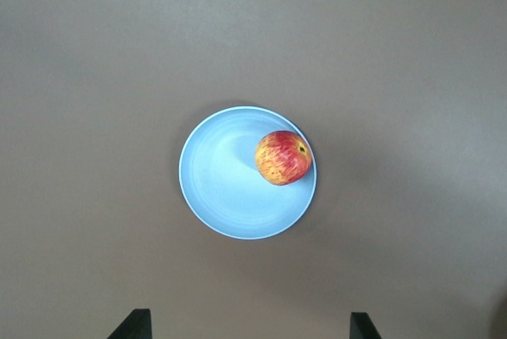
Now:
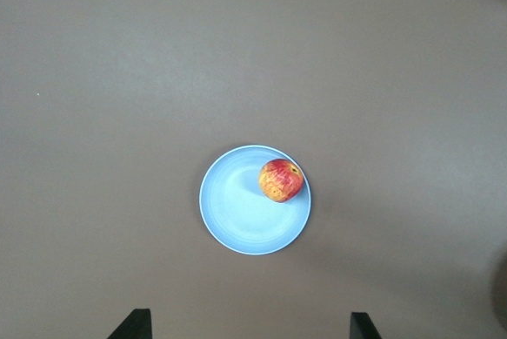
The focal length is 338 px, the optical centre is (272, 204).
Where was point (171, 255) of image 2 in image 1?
[140, 221]
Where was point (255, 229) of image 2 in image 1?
[242, 208]
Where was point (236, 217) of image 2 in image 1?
[223, 191]
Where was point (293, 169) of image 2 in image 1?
[301, 148]
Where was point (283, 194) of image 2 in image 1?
[283, 178]
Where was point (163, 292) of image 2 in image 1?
[127, 260]
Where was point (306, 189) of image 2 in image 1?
[312, 172]
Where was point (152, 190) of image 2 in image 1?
[123, 141]
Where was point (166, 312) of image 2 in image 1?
[128, 282]
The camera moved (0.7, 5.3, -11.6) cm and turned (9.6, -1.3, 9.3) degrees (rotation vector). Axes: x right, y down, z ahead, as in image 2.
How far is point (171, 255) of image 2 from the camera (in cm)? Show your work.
Same point in image 1: (140, 221)
Lens distortion: small
With the camera's turn undone = (140, 221) rotated by (-9.6, 1.3, -9.3) degrees = (154, 299)
Shift in y = 299 - 255 = 44 px
Pixels from centre = 299 - 204 = 95 px
Depth = (focal length * move down - pixels from centre * move ahead) / shift = (338 * 5.3 - 95 * (-11.6)) / 44 = (1791.4 - (-1102)) / 44 = 2893.4 / 44 = 65.8 cm
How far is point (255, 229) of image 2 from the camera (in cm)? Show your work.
Same point in image 1: (242, 208)
Lens distortion: small
With the camera's turn undone = (242, 208) rotated by (-9.6, 1.3, -9.3) degrees = (255, 269)
Shift in y = 269 - 229 = 40 px
Pixels from centre = 269 - 204 = 65 px
Depth = (focal length * move down - pixels from centre * move ahead) / shift = (338 * 5.3 - 65 * (-11.6)) / 40 = (1791.4 - (-754)) / 40 = 2545.4 / 40 = 63.6 cm
